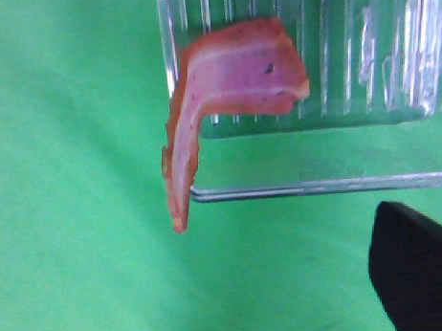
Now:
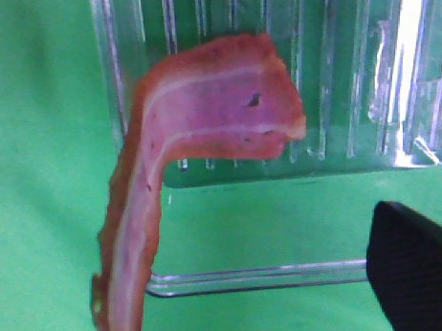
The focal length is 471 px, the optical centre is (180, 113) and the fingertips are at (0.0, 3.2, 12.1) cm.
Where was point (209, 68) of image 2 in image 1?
[235, 43]
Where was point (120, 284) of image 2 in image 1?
[175, 172]
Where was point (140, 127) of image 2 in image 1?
[185, 83]
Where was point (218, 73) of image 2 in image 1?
[242, 47]
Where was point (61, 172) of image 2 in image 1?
[122, 126]
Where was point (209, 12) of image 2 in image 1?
[234, 4]
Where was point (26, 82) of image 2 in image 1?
[98, 55]
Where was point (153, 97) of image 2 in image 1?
[194, 63]
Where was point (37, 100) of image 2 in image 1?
[106, 69]
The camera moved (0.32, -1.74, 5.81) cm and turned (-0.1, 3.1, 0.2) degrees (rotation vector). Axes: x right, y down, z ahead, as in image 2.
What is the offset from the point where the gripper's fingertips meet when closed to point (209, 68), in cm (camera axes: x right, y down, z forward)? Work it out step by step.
In image 1: (235, 43)
Lens distortion: small
Without the rotation = (235, 43) rotated by (0.1, -3.1, -0.2) degrees = (209, 42)
Parallax in y = 42 − 68 = -26 px
Pixels from centre = 42 − 113 = -71 px
Depth = (focal length × move down − pixels from centre × move ahead) / parallax = (471 × (-1.74) − (-71) × 5.81) / (-26) = (-819.54 − (-412.51)) / (-26) = -407.03 / (-26) = 15.7 cm
Right of the camera = (x − centre x) × depth / focal length = (209 − 180) × 15.7 / 471 = 1.0 cm
Down from the camera = (y − centre y) × depth / focal length = (68 − 113) × 15.7 / 471 = -1.5 cm
From the fingertips = (right, down, depth) − fingertips = (1.0, -1.5, 15.7) − (0.0, 3.2, 12.1) = (1.0, -4.7, 3.6) cm
Between the fingers? no
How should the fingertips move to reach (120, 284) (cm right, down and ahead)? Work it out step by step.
In image 1: (175, 172)
Lens distortion: small
Without the rotation = (175, 172) rotated by (0.1, -3.1, -0.2) degrees = (150, 171)
Parallax in y = 171 − 284 = -113 px
Pixels from centre = 171 − 113 = 58 px
Depth = (focal length × move down − pixels from centre × move ahead) / parallax = (471 × (-1.74) − 58 × 5.81) / (-113) = (-819.54 − 336.98) / (-113) = -1156.52 / (-113) = 10.2 cm
Right of the camera = (x − centre x) × depth / focal length = (120 − 180) × 10.2 / 471 = -1.3 cm
Down from the camera = (y − centre y) × depth / focal length = (284 − 113) × 10.2 / 471 = 3.7 cm
From the fingertips = (right, down, depth) − fingertips = (-1.3, 3.7, 10.2) − (0.0, 3.2, 12.1) = (-1.3, 0.5, -1.9) cm
Between the fingers? yes
